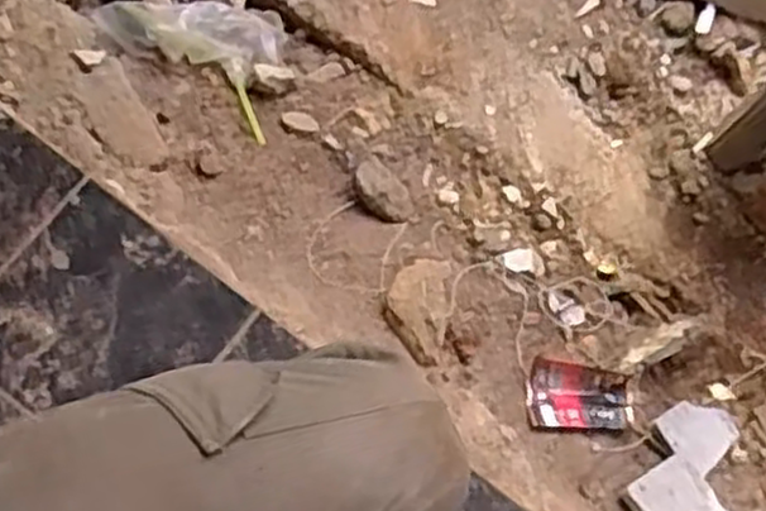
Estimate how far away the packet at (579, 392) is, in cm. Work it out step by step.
Edges: (526, 397), (631, 398)
Physical size ≈ 10.7 cm
Apparent size = sqrt((631 - 526)^2 + (398 - 397)^2) = 105 px
Focal length ≈ 950 px
Depth = focal length * physical size / apparent size = 950 * 10.7 / 105 = 96.8 cm
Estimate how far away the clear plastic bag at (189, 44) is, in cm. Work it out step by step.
Edges: (87, 16), (290, 70)
Physical size ≈ 23.0 cm
Apparent size = sqrt((290 - 87)^2 + (70 - 16)^2) = 210 px
Depth = focal length * physical size / apparent size = 950 * 23.0 / 210 = 104.0 cm
